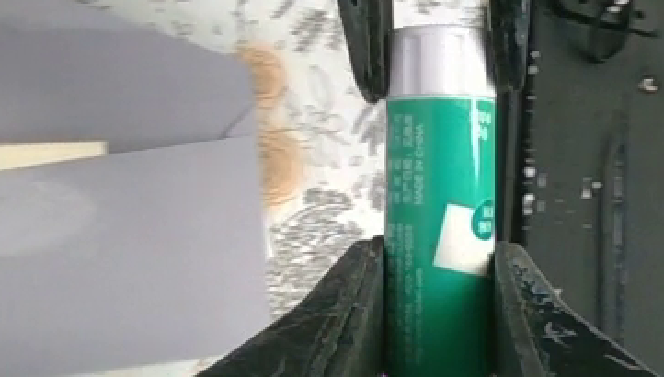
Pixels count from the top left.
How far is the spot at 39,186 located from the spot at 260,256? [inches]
4 inches or so.
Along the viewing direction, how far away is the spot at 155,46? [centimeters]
Its depth is about 36 centimeters.
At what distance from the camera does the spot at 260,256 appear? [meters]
0.36 meters or so.
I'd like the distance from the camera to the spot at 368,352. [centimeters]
That's 11 centimeters.
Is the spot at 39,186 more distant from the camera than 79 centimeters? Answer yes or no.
no
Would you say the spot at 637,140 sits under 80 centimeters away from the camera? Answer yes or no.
yes
